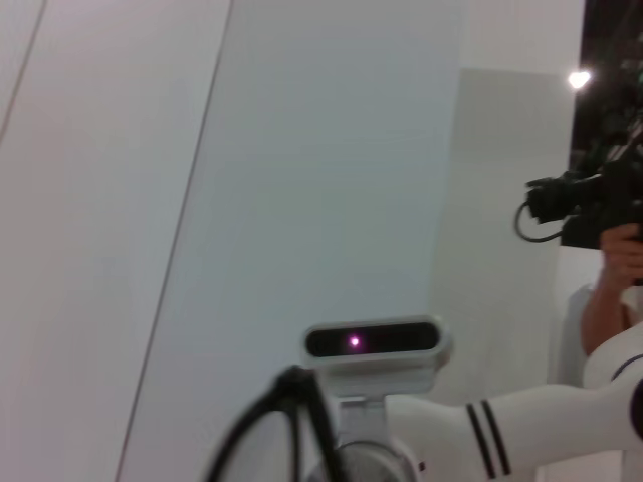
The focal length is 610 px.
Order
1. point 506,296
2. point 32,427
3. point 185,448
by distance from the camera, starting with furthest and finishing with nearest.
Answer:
1. point 506,296
2. point 185,448
3. point 32,427

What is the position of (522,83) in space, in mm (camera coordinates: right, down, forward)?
(705, -543, 2089)

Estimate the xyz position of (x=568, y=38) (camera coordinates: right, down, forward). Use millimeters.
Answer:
(872, -708, 2129)

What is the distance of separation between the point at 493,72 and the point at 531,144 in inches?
11.17

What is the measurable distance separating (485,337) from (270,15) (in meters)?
1.227

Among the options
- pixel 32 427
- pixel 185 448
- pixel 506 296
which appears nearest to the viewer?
pixel 32 427

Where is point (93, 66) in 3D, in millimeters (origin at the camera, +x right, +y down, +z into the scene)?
(-249, -200, 698)

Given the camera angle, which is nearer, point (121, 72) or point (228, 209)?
point (121, 72)

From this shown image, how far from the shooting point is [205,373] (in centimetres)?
87.8

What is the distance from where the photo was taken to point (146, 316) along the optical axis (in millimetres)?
875

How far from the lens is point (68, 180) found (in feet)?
2.207

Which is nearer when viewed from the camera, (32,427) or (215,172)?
(32,427)

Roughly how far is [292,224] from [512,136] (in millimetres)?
1347

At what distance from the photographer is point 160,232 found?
0.883 metres

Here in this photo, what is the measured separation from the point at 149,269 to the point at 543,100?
5.413ft

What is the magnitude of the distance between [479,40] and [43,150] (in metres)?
1.831

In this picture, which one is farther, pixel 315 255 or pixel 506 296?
pixel 506 296

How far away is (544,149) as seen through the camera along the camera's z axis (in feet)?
6.661

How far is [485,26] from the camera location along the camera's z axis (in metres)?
2.148

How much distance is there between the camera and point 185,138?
927mm

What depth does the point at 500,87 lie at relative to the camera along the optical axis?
2.087 meters

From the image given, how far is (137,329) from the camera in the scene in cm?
85.3

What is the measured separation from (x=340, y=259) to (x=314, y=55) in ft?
1.148
